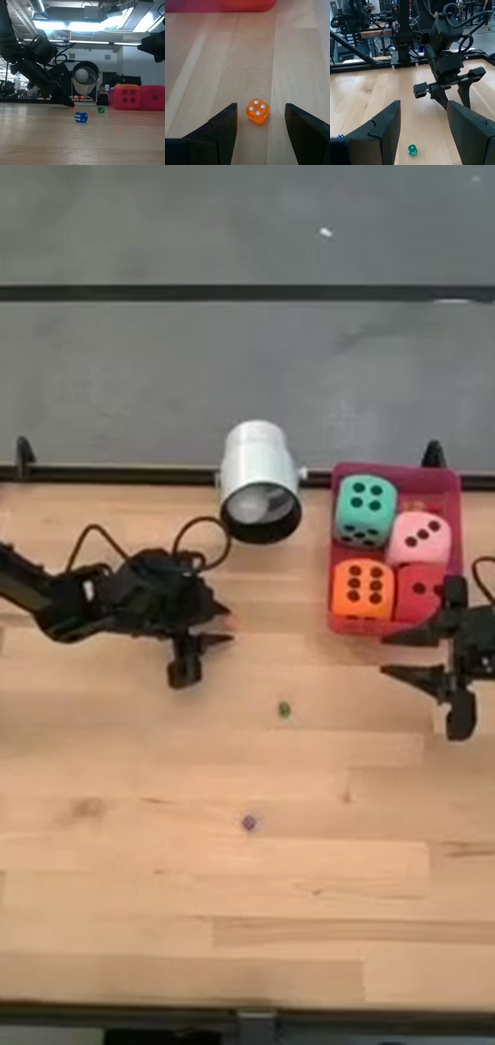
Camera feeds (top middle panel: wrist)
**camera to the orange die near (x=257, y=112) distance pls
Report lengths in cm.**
About 11.6 cm from the camera.

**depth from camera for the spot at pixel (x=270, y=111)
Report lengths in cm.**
12.6 cm from the camera.

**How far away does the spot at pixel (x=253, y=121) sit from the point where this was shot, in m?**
Maybe 0.121 m.

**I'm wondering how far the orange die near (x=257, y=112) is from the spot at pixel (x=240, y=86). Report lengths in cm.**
It's about 3.6 cm.

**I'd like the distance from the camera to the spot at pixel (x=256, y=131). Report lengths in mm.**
I'd say 118 mm.

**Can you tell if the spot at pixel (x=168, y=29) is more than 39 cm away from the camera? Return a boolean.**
False

